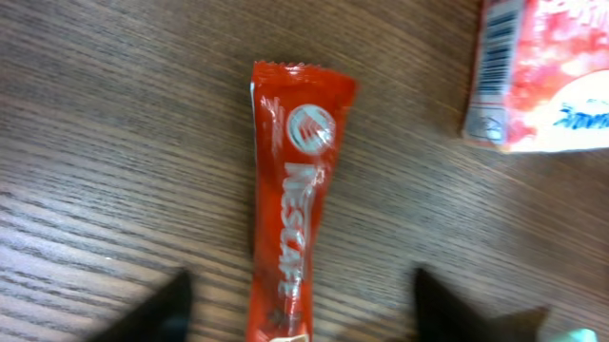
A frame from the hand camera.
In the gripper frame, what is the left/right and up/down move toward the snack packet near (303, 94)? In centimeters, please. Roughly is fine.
Right by 0 centimeters and up by 5 centimeters
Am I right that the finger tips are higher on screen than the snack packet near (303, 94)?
No
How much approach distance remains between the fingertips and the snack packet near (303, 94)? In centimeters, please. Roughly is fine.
3 centimeters
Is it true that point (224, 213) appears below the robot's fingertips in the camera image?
No
